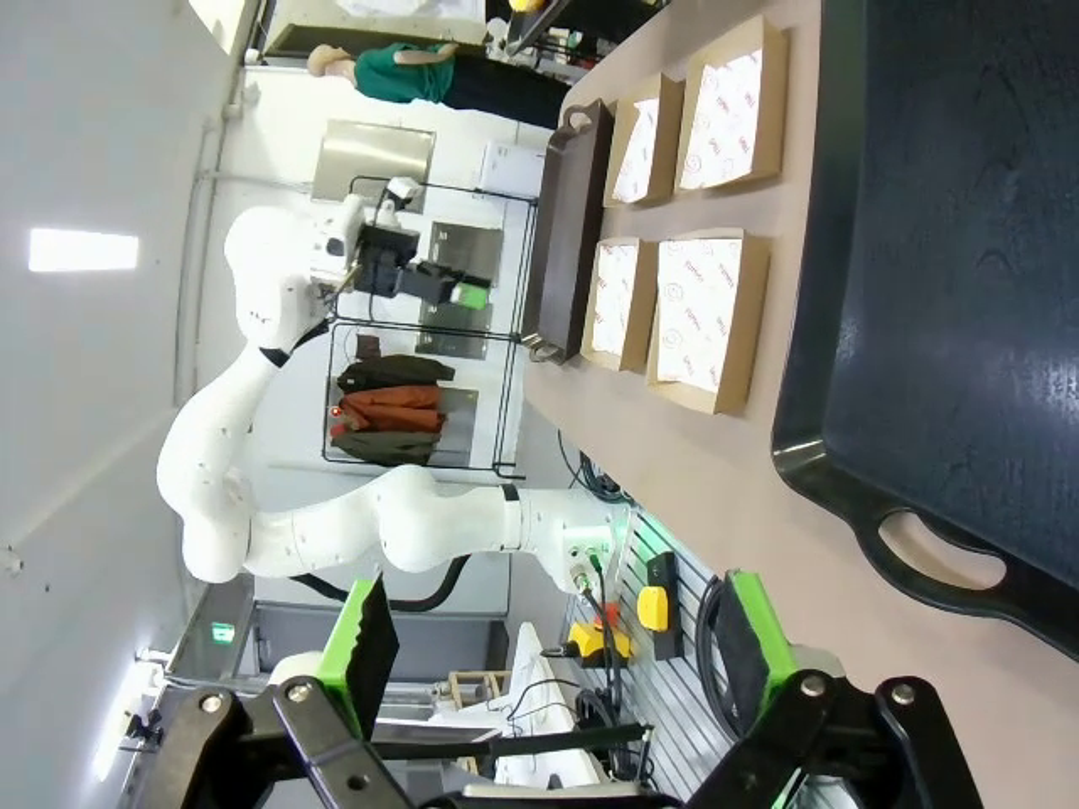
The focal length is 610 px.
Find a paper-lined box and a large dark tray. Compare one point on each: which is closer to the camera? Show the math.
Paper-lined box: at (624, 273), depth ≈ 65.9 cm
Large dark tray: at (931, 391), depth ≈ 27.9 cm
Comparison: 27.9 < 65.9
Closer to the camera: large dark tray
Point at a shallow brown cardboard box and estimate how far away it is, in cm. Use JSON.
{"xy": [729, 400], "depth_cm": 46.6}
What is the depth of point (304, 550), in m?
0.843
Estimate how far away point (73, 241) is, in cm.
206.6
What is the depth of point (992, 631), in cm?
22.6
